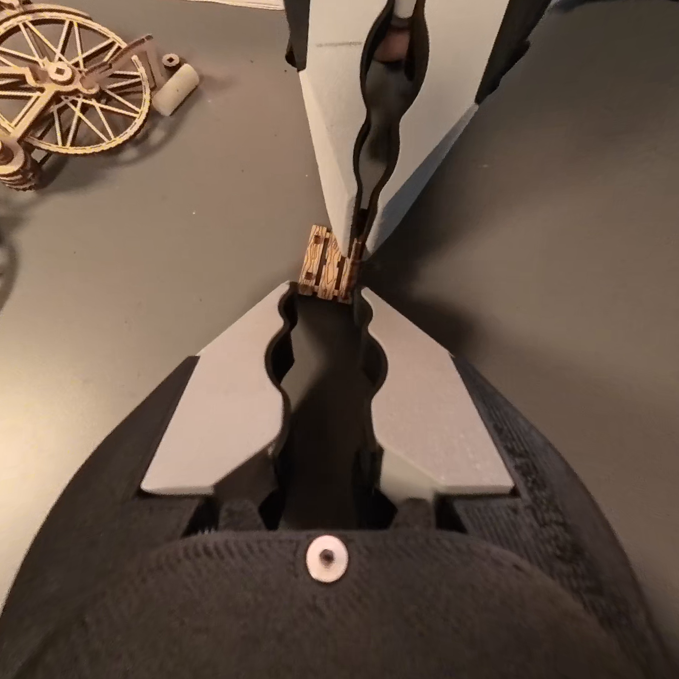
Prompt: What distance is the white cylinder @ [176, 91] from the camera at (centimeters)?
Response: 16.5 centimeters.

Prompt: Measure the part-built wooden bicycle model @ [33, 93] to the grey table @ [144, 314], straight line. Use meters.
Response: 0.108 meters.

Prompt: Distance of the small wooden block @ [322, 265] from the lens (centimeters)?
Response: 15.0 centimeters.

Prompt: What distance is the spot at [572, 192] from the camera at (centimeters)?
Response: 17.7 centimeters.

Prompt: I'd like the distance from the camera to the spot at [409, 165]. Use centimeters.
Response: 11.8 centimeters.

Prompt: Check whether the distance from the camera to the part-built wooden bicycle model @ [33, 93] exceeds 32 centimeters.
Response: No.

